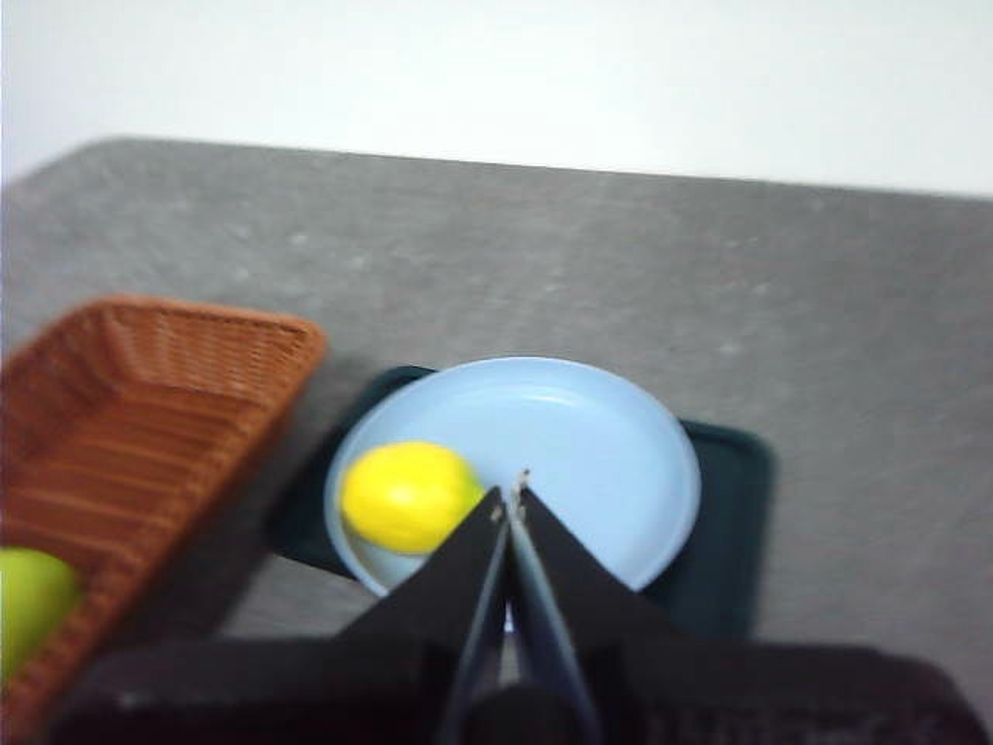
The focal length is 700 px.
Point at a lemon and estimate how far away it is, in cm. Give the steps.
Pixel: (408, 492)
Edges: (365, 538), (446, 448)
Size in the image = √((446 − 365)² + (538 − 448)²) = 121 px
Real size ≈ 6.1 cm
Depth = focal length × real size / size in the image = 700 × 6.1 / 121 = 35.3 cm
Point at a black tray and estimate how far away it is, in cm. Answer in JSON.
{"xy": [705, 590], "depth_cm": 35.1}
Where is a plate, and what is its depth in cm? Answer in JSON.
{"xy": [608, 457], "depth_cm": 41.5}
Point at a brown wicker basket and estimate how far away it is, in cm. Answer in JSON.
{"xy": [146, 402], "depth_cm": 48.7}
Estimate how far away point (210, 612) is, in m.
0.364
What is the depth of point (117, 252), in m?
0.683
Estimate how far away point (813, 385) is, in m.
0.470
